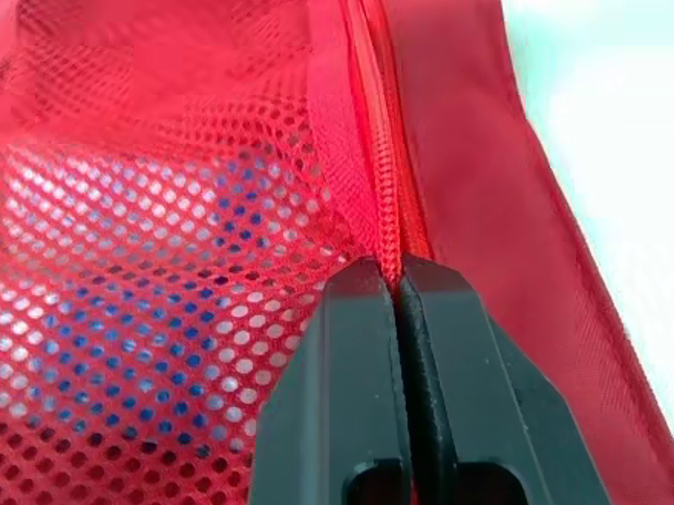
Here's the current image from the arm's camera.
Guess how far point x=74, y=358 is from the lens. Round it. Answer: ~11cm
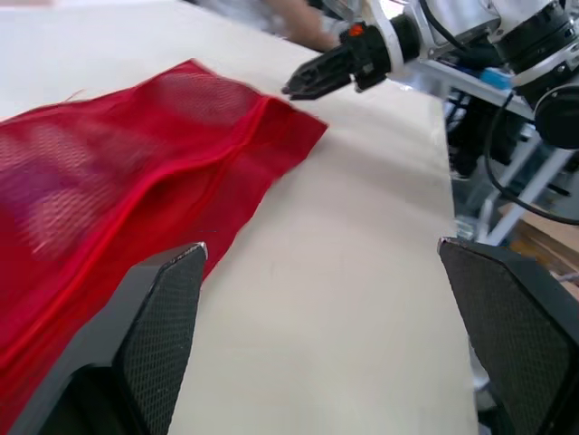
Guess how far point x=40, y=220 is from the lens. Round it. Answer: ~18cm
